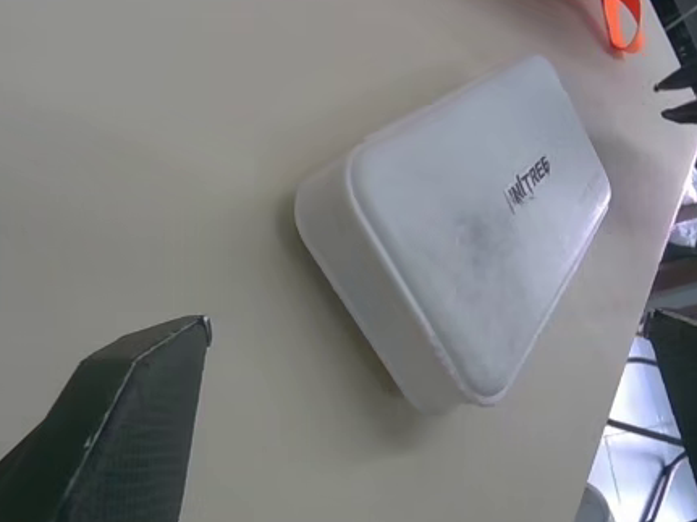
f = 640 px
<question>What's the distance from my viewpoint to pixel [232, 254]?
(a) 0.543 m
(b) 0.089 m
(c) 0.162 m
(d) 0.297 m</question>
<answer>(c)</answer>
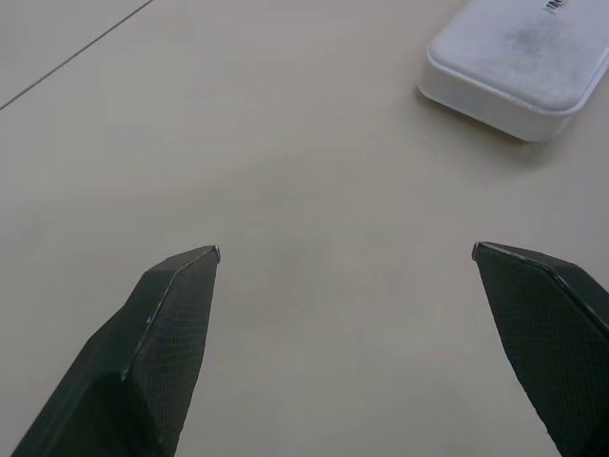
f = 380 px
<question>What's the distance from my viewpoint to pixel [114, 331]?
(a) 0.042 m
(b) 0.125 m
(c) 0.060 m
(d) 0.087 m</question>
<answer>(c)</answer>
